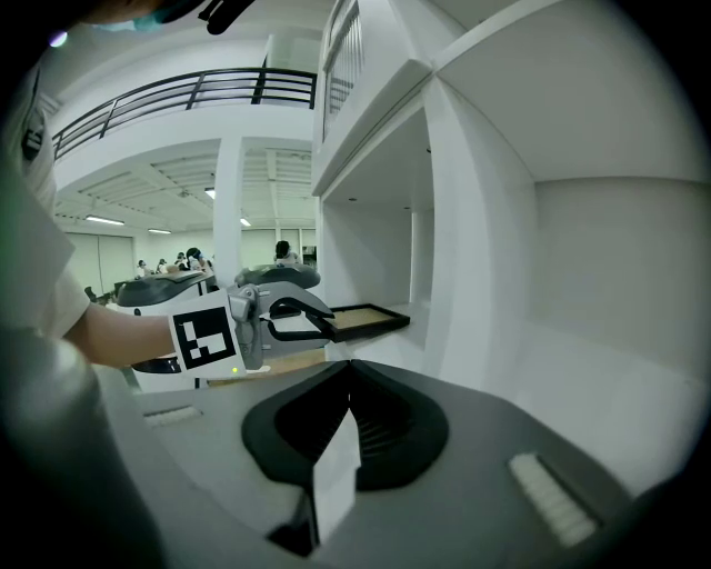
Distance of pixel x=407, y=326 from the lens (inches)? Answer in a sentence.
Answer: Pixel x=407, y=326 sits about 11.4 inches away.
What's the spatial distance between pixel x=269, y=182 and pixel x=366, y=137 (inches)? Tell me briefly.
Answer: Just about 126.1 inches.
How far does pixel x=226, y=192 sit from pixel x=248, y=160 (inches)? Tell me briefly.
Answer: Just about 38.9 inches.
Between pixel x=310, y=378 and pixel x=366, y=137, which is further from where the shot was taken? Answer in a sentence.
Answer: Pixel x=366, y=137 sits farther back.
